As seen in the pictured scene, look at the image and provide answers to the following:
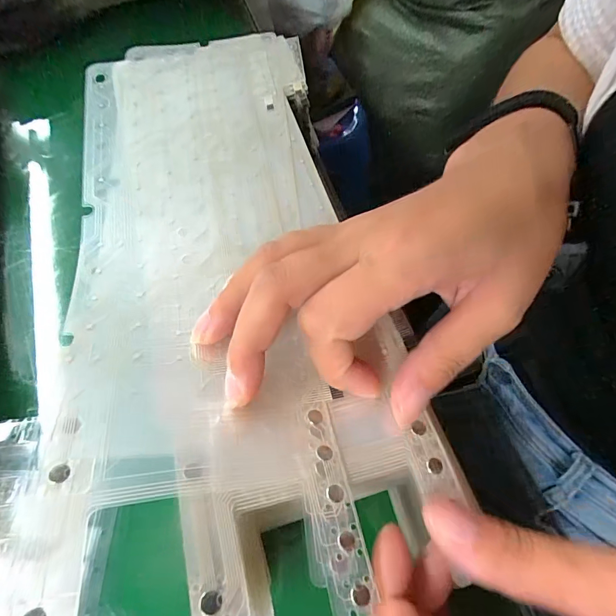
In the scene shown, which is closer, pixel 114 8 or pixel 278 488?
pixel 278 488

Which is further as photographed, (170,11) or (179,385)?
(170,11)

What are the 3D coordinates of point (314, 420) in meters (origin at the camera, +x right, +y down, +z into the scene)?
(0.002, 0.043, 0.145)

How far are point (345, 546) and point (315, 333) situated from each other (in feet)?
0.217

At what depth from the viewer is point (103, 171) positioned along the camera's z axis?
21.3 centimetres

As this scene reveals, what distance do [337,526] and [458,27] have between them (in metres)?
0.927

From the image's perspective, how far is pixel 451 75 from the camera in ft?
2.705

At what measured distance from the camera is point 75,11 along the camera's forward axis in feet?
1.090

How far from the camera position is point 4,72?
322 millimetres

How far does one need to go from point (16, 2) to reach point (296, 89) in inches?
9.47

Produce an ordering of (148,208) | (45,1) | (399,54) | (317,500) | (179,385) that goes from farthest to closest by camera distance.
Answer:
1. (399,54)
2. (45,1)
3. (148,208)
4. (179,385)
5. (317,500)

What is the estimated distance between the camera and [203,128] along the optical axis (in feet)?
0.769

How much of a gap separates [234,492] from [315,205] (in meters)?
0.147

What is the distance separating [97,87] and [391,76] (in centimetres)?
77.3

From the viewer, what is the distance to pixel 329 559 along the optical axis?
0.369ft

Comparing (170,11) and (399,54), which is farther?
(399,54)

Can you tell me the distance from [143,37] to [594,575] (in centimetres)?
47.8

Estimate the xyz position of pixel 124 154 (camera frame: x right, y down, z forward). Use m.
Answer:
(-0.104, -0.085, 0.222)

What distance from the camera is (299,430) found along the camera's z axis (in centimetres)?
14.2

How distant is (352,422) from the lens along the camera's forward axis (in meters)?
0.148

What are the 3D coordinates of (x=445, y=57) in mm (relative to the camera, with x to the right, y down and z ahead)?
(272, -494, 812)

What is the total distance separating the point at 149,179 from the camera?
21.5cm

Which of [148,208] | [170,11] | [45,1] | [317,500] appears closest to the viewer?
[317,500]
